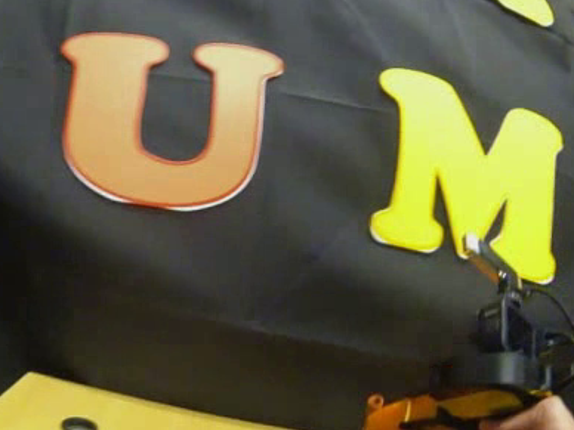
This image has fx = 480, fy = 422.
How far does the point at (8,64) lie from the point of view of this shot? 0.601 m or so.
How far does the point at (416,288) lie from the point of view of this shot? 0.646 m or so.
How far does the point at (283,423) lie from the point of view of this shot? 0.666 m or so.
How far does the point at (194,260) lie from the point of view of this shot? 0.611 m or so.
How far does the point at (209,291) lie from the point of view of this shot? 0.614 m or so.
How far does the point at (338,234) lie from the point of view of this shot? 0.632 m or so.
